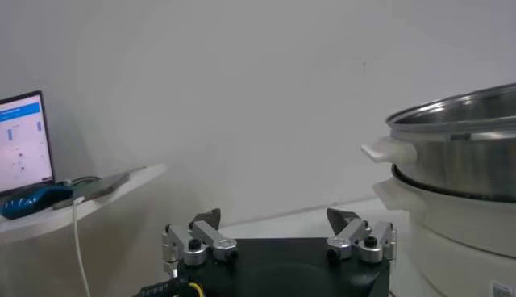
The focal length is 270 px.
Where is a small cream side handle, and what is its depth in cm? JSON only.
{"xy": [393, 151], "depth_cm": 30.6}
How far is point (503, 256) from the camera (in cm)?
24.3
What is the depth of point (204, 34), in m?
0.640
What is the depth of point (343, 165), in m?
0.655
